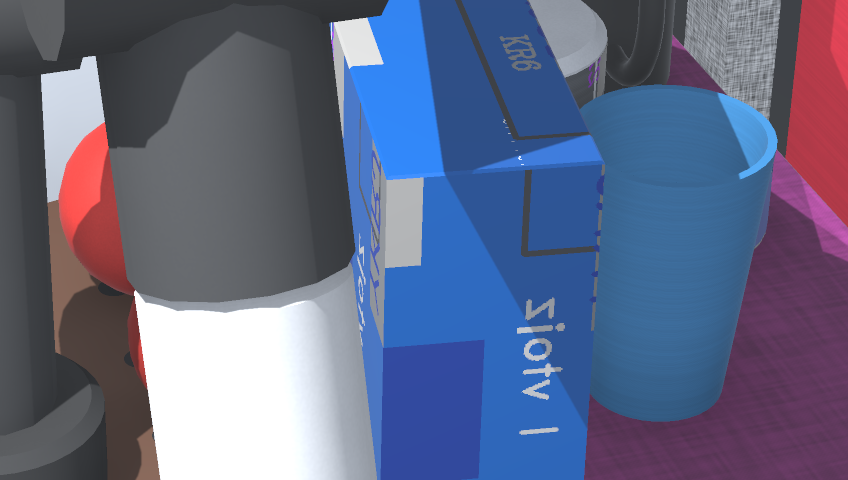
(1) Estimate the camera's range to pixel (x=184, y=374). Answer in centimeters.
Solution: About 51.1 centimeters.
(2) how far away is the cup at (x=673, y=243) from the camera in this shot
Answer in centimeters.
Solution: About 91.1 centimeters.
(3) i need the depth for pixel (x=426, y=120)
Answer in centimeters.
Solution: About 78.9 centimeters.
(4) Report the depth value at pixel (x=489, y=339). Answer in centimeters.
Solution: About 79.6 centimeters.
(5) Estimate the distance that separates pixel (x=461, y=67) and the cup at (x=673, y=243). Answer in centimeters.
Solution: About 12.8 centimeters.
(6) What's the as-the-crow-flies distance from pixel (x=473, y=464) to pixel (x=426, y=120), in centimeters?
Solution: About 10.3 centimeters.
(7) What distance separates pixel (x=473, y=464) from the camera, in centimeters?
Solution: About 81.8 centimeters.
